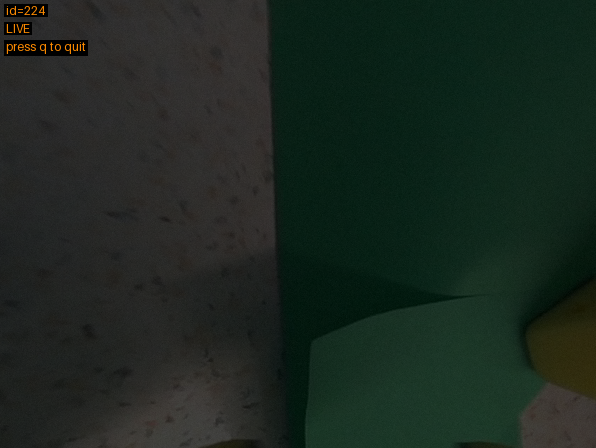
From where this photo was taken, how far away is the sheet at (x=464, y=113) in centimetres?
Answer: I'd say 13.7 cm.
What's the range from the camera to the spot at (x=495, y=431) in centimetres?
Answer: The depth is 14.7 cm.
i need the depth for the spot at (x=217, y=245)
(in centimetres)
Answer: Depth: 13.5 cm.
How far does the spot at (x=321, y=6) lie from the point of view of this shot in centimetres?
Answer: Depth: 14.6 cm.
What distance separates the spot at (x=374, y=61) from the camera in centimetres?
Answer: The spot at (x=374, y=61) sits about 14.3 cm away.
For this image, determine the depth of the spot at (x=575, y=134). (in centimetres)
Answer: Its depth is about 13.1 cm.
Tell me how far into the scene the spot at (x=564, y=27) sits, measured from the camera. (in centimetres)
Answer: I'd say 13.2 cm.
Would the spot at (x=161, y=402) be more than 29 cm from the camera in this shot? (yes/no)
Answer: no
